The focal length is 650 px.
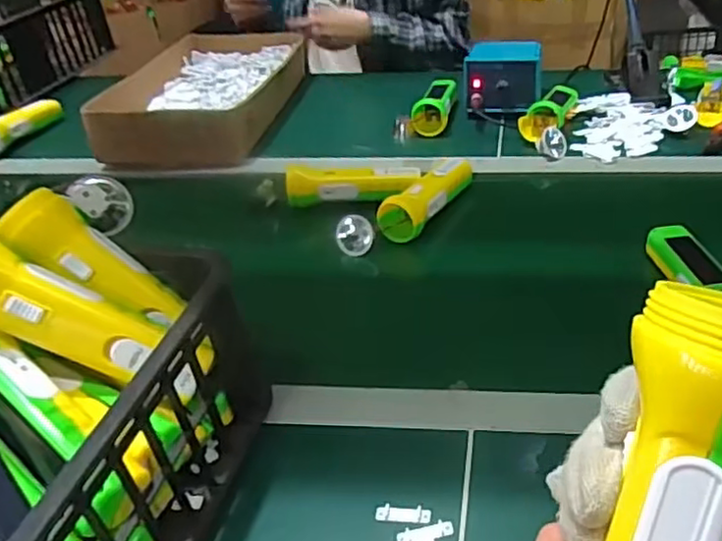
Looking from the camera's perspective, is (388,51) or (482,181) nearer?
(482,181)

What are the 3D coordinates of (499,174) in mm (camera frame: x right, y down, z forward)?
(185, -127, 840)

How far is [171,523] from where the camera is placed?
450mm

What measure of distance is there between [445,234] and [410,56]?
617 mm

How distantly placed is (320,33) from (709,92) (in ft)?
2.44

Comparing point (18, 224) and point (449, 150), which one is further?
point (449, 150)

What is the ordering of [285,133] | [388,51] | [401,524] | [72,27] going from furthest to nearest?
[72,27], [388,51], [285,133], [401,524]

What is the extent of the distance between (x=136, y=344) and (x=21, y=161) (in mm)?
783

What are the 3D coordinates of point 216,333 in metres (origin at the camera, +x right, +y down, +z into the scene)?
(-0.098, 0.044, 0.471)

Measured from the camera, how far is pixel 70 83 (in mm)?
1363

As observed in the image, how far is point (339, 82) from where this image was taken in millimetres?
1271

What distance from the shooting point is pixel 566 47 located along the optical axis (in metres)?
1.90

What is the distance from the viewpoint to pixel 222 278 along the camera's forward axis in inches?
18.20

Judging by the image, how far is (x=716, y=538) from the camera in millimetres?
142

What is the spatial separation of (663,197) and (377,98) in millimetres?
561

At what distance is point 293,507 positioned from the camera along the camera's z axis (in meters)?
0.46

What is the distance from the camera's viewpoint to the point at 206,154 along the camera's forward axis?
3.062ft

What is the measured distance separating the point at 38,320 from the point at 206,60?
0.91m

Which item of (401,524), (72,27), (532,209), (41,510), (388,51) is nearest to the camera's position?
(41,510)

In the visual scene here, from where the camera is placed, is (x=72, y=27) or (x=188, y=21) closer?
(x=72, y=27)

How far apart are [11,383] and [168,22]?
90.80 inches

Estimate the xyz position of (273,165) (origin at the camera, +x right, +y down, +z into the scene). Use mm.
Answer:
(-117, -146, 937)

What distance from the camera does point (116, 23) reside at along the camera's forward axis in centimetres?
239.1
